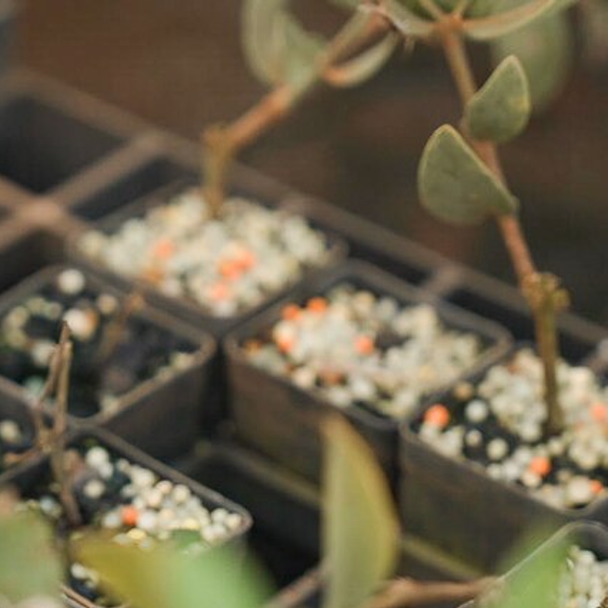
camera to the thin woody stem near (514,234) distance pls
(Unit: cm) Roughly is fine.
52 cm.
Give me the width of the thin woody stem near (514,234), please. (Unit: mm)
4 mm.
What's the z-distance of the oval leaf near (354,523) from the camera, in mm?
342 mm.
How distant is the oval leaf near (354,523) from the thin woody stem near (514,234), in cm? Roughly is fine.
20 cm.
